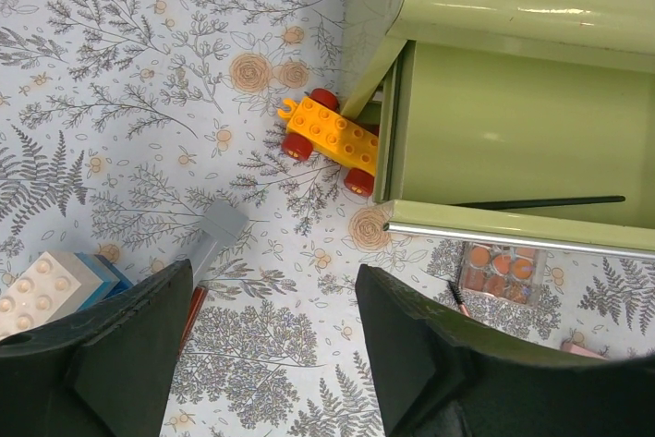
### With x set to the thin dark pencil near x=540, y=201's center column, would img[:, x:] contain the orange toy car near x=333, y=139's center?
No.

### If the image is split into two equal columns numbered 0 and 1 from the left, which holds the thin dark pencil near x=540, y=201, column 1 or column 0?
Column 1.

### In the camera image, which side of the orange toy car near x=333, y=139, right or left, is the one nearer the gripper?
Left.

